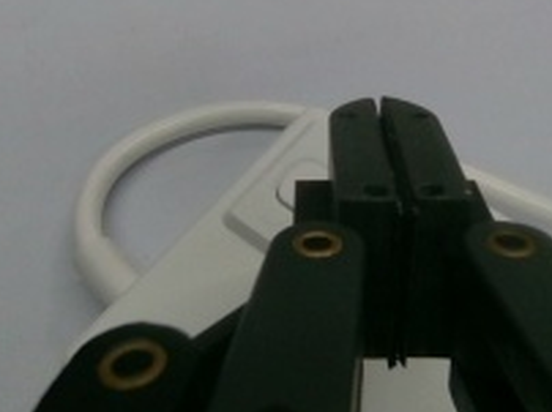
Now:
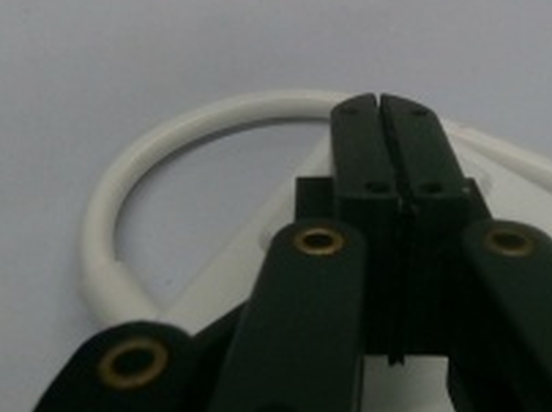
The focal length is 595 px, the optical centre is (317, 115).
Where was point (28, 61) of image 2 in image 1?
[26, 70]
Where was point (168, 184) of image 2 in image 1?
[148, 176]
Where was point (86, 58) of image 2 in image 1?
[77, 69]
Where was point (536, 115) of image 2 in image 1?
[461, 126]
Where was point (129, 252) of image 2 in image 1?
[115, 230]
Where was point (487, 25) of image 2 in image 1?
[425, 50]
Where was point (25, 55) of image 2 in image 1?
[24, 65]
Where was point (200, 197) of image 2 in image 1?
[176, 188]
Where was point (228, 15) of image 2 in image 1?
[202, 34]
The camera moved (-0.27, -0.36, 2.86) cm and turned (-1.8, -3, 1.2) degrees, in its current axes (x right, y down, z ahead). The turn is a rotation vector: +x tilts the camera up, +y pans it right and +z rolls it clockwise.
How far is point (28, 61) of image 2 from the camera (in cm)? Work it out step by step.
Same point in image 1: (26, 70)
Lens distortion: small
Without the rotation = (26, 70) rotated by (1.8, 3, -1.2) degrees = (62, 58)
Disparity in x = 62 − 28 = 34 px
Pixels from centre = 62 − 317 = -255 px
Depth = (focal length × move right − pixels from centre × move ahead) ÷ disparity = (595 × (-0.27) − (-255) × 2.86) ÷ 34 = (-160.65 − (-729.3)) ÷ 34 = 568.65 ÷ 34 = 16.7 cm
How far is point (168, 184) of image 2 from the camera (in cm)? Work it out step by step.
Same point in image 1: (148, 176)
Lens distortion: small
Without the rotation = (148, 176) rotated by (1.8, 3, -1.2) degrees = (183, 160)
Disparity in y = 160 − 184 = -24 px
Pixels from centre = 160 − 115 = 45 px
Depth = (focal length × move down − pixels from centre × move ahead) ÷ disparity = (595 × (-0.36) − 45 × 2.86) ÷ (-24) = (-214.2 − 128.7) ÷ (-24) = -342.9 ÷ (-24) = 14.3 cm
